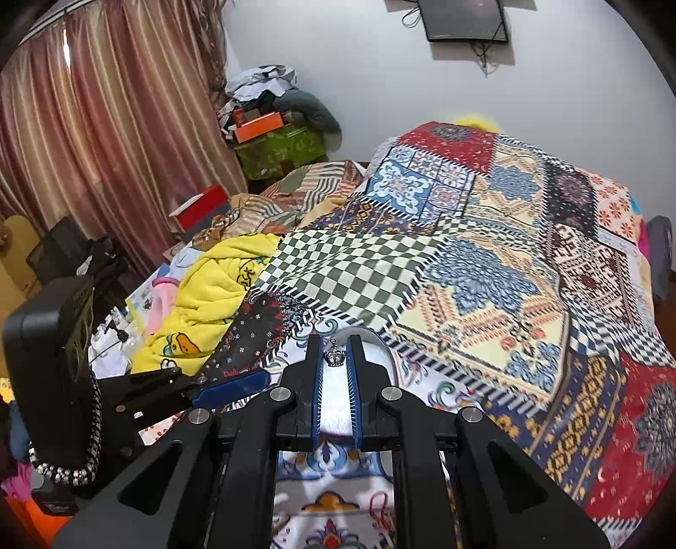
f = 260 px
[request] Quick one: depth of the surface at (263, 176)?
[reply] The camera is 63 inches from the surface at (263, 176).
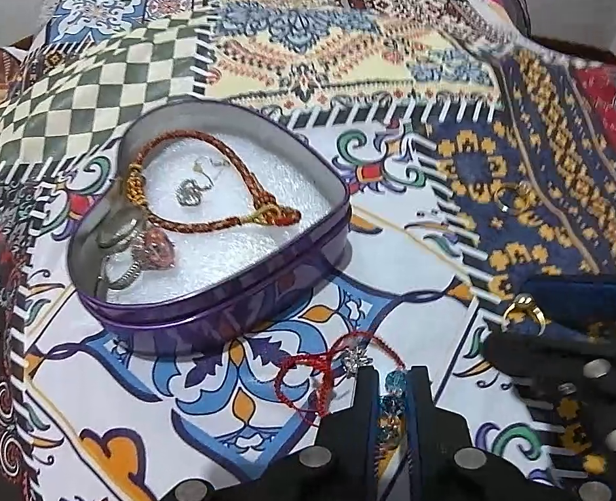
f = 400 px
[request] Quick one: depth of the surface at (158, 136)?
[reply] The camera is 6 inches from the surface at (158, 136).
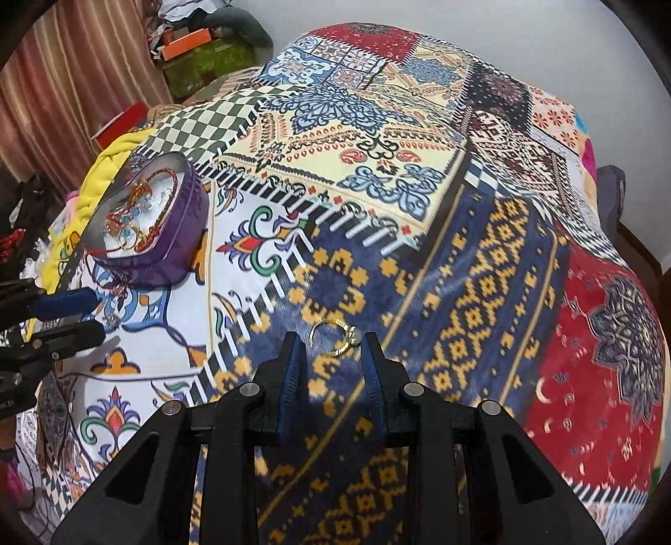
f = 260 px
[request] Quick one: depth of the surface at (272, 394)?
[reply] The camera is 3 inches from the surface at (272, 394).
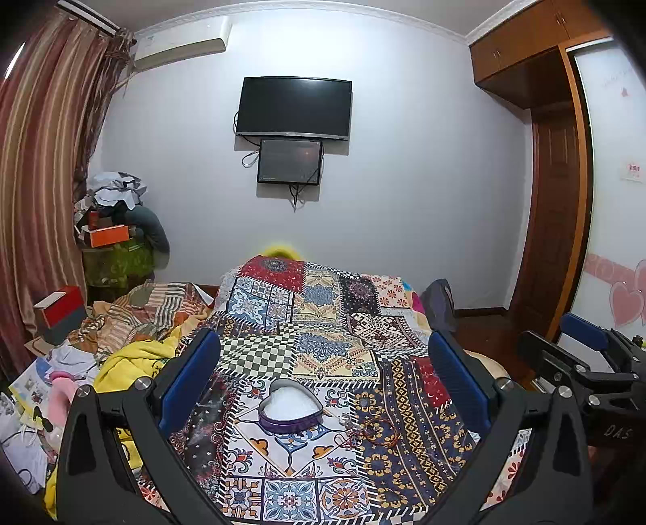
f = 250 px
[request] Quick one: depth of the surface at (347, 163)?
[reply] The camera is 61 inches from the surface at (347, 163).
